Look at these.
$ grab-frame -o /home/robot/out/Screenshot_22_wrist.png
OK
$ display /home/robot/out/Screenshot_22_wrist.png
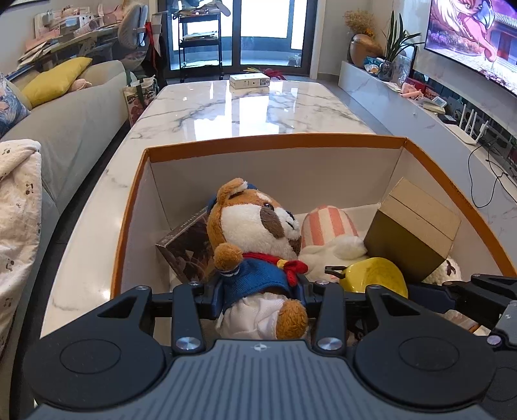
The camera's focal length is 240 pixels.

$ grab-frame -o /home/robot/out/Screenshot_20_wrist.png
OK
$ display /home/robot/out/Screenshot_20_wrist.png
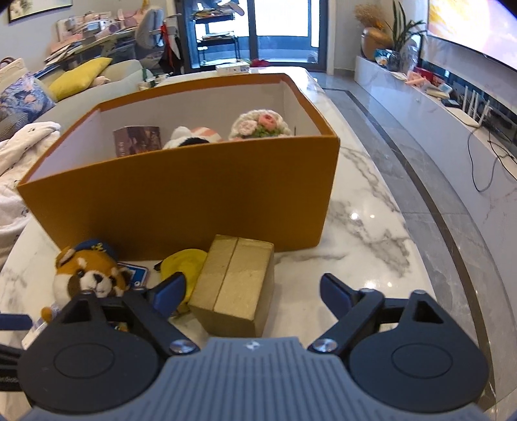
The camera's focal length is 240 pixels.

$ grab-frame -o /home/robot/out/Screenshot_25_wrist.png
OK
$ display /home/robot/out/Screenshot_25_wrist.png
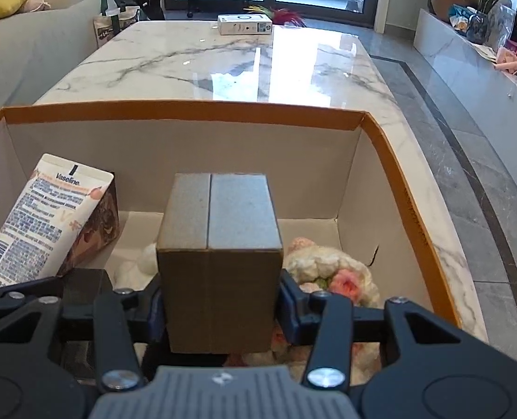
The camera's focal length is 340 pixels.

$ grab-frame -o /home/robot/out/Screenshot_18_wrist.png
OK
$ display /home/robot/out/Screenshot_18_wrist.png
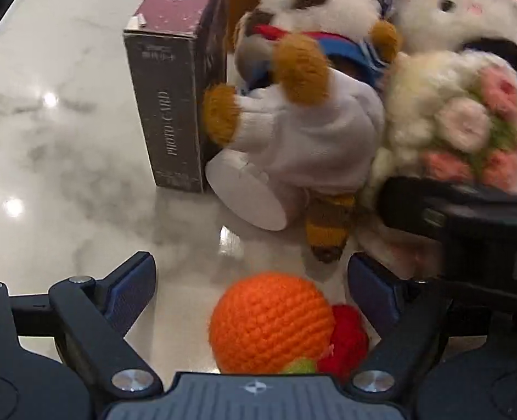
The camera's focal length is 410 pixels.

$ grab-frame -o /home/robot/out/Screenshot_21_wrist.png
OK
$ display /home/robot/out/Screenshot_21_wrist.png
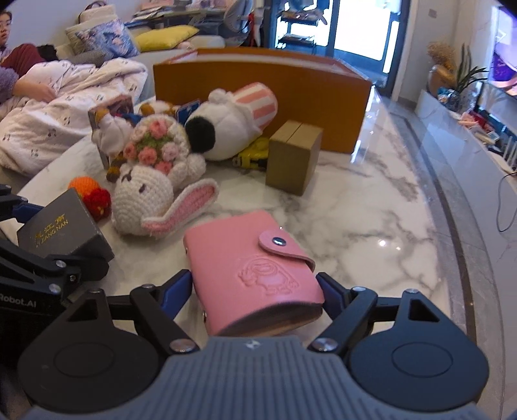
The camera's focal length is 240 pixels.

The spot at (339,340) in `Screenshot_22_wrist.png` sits 62 mm from the camera.
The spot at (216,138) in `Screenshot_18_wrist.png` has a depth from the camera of 125 mm.
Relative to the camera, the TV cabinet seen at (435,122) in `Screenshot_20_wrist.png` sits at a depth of 965 mm.
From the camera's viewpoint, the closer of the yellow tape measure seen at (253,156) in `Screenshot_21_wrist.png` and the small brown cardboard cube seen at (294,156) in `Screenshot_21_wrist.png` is the small brown cardboard cube.
